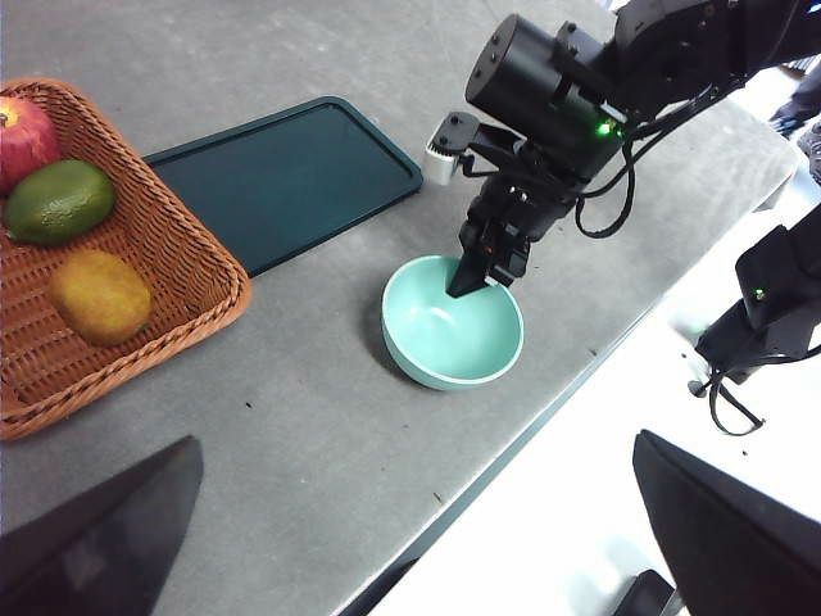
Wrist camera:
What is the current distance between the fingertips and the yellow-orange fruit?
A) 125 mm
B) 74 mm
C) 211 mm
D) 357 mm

D

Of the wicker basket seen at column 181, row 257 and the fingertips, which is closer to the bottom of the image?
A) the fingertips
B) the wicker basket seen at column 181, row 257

A

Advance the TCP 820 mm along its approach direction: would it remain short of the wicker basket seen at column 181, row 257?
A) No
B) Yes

A

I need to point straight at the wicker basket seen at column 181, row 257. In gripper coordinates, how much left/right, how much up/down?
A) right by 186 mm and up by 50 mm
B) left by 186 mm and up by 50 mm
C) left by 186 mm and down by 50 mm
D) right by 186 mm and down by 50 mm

C

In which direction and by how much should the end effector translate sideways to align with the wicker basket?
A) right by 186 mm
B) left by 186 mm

B

